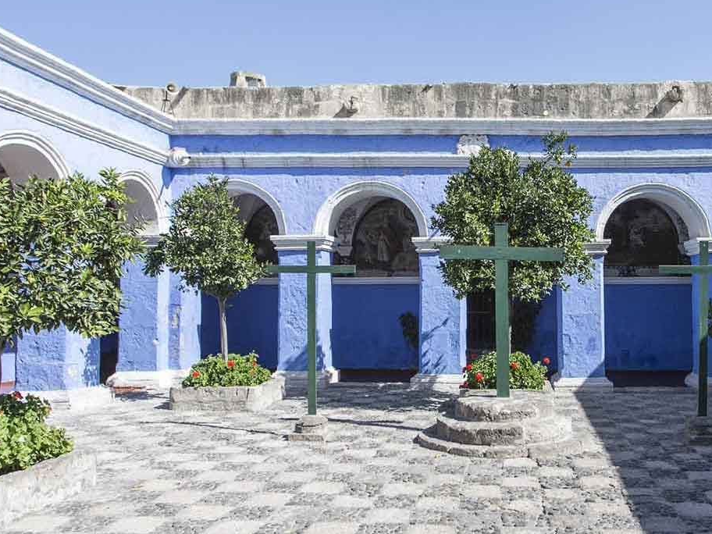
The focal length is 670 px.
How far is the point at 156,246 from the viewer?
1211 cm

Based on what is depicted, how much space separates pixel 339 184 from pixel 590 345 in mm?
5526

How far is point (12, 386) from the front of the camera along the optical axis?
1432 centimetres

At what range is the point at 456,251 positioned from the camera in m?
7.33

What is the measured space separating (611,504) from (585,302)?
6.86 m

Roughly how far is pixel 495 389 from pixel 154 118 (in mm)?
7785

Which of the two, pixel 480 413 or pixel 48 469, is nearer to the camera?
pixel 48 469

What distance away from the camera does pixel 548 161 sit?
10.9m

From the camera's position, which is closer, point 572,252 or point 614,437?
point 614,437

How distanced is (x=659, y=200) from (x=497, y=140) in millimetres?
3320

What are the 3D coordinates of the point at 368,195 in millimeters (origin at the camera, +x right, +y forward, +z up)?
(291, 13220, 1382)

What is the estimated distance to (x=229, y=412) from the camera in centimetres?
1054

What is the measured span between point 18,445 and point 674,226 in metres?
12.7

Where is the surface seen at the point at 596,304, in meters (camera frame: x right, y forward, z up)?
(4.37, 11.71, -0.68)

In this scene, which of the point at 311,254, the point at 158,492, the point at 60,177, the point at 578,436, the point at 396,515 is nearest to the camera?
the point at 396,515

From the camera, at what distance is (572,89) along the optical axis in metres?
12.7

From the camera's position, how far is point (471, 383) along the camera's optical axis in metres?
9.71

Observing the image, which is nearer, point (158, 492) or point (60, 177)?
point (158, 492)

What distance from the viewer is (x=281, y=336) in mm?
13029

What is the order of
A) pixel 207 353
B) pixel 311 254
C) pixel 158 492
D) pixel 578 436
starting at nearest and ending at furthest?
1. pixel 158 492
2. pixel 578 436
3. pixel 311 254
4. pixel 207 353

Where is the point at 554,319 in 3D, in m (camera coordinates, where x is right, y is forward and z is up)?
(4.47, 14.65, -1.19)

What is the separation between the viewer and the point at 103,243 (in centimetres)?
669

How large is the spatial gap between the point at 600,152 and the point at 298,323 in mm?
6437
